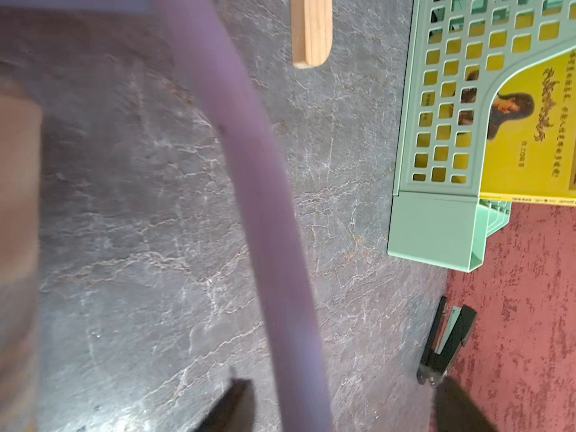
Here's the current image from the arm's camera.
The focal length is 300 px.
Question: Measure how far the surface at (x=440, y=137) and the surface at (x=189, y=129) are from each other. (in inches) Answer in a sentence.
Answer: The surface at (x=189, y=129) lies at a distance from the surface at (x=440, y=137) of about 9.9 in.

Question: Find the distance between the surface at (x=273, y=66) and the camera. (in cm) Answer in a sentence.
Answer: The distance from the camera to the surface at (x=273, y=66) is 19.1 cm.

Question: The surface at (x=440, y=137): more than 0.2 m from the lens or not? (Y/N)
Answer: Y.

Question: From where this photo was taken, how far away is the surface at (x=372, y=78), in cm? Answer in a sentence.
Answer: From the lens, the surface at (x=372, y=78) is about 27.4 cm away.

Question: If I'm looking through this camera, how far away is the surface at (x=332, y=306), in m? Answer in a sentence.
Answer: The distance between the lens and the surface at (x=332, y=306) is 0.265 m.

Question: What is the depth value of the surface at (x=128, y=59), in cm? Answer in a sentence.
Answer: Looking through the camera, the surface at (x=128, y=59) is about 13.8 cm away.

